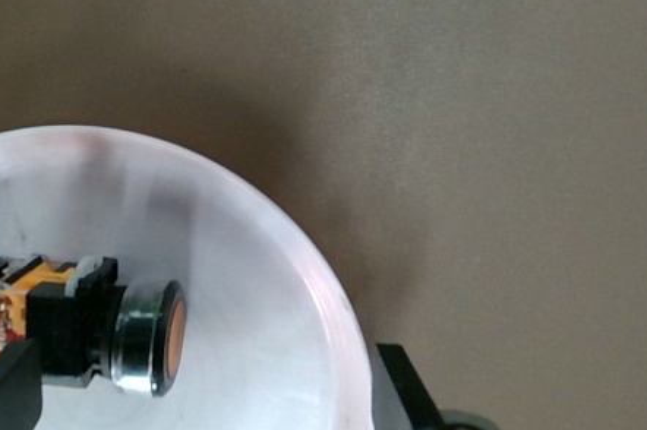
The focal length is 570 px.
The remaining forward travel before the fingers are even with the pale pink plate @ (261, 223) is 1.9 cm.
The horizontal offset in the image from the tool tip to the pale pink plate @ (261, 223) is 1.5 cm right.
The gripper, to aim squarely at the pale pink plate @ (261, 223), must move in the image up.
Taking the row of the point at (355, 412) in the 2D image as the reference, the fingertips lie above it.
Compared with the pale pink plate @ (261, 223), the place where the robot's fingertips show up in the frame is lower.
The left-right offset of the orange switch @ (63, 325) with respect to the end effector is 4.1 cm left.
